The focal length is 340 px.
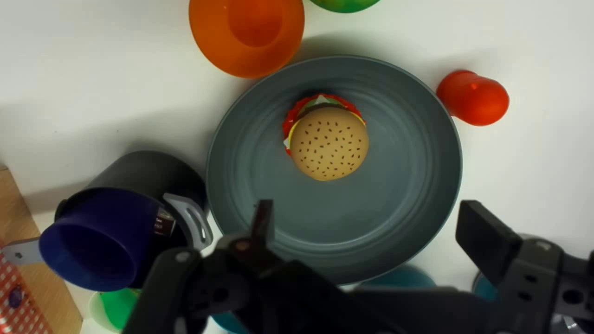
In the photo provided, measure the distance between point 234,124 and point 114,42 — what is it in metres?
0.13

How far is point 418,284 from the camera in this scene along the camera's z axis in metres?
0.41

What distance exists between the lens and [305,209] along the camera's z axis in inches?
15.08

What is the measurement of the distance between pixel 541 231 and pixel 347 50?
329 millimetres

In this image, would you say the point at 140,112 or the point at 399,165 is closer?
the point at 140,112

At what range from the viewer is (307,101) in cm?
31.3

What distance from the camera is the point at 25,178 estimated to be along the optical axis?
14.08 inches

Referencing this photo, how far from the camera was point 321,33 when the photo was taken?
31.1cm

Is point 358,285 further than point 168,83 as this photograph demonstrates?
Yes

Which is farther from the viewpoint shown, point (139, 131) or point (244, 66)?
point (139, 131)

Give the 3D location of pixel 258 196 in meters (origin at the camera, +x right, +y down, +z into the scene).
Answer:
(-0.044, 0.031, 0.370)

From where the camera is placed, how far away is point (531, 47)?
1.063 ft

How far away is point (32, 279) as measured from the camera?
351mm

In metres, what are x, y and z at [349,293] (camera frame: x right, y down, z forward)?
(0.013, 0.032, 0.088)

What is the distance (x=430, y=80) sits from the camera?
0.33 m

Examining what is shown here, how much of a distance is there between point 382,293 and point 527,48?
0.34m

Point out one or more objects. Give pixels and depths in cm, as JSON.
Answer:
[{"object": "burger toy", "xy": [329, 144], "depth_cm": 28.0}, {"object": "orange cup", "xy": [248, 37], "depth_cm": 30.7}, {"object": "blue cup", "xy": [92, 241], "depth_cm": 31.5}, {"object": "grey plate", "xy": [394, 199], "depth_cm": 38.0}, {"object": "black pot", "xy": [148, 176], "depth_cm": 29.1}, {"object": "red toy", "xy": [474, 97], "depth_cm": 28.6}]

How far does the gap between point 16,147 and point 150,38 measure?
18.2 cm
